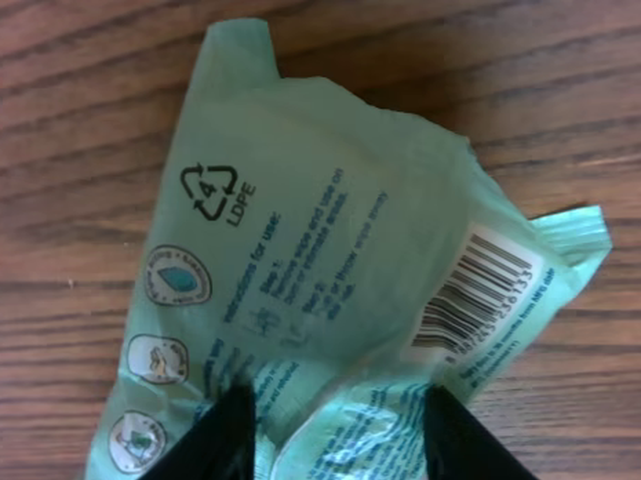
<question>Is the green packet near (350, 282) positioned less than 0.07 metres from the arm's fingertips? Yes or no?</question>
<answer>yes</answer>
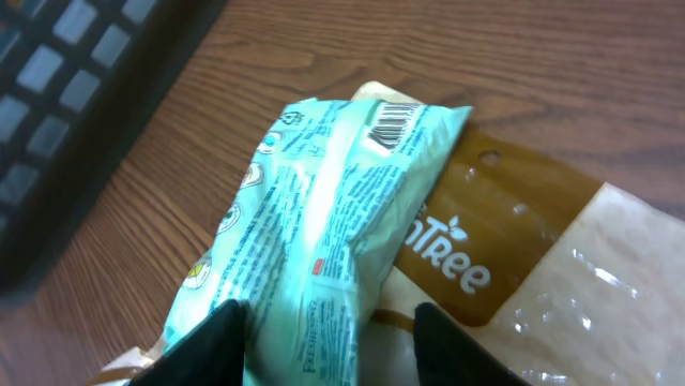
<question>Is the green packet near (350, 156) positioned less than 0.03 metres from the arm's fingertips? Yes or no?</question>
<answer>no</answer>
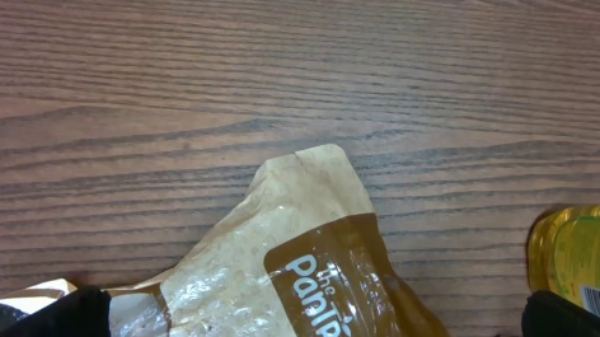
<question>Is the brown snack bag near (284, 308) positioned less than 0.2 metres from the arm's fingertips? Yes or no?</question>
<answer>yes</answer>
